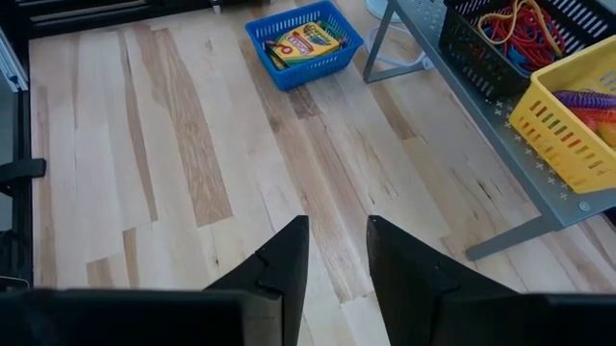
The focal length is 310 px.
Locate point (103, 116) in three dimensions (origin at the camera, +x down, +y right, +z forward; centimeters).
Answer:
(-8.6, -30.3, 45.6)

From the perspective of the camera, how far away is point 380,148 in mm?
465

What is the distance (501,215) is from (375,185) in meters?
0.180

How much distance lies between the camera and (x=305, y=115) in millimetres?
481

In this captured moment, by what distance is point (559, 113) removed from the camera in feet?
0.824

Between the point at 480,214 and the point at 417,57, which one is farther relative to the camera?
the point at 417,57

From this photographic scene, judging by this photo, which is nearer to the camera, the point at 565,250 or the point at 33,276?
the point at 33,276

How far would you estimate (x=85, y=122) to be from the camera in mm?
449

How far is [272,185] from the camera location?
427 millimetres

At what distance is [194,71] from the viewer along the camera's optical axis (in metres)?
0.505

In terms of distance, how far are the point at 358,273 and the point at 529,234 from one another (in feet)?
0.608

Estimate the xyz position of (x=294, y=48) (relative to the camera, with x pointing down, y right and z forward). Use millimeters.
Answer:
(-199, -24, 487)

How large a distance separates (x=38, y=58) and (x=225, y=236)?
1.433 feet

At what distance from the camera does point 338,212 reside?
1.364ft

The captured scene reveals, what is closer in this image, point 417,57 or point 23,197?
point 23,197

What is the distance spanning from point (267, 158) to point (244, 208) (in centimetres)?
8.0

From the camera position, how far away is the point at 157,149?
0.438 meters
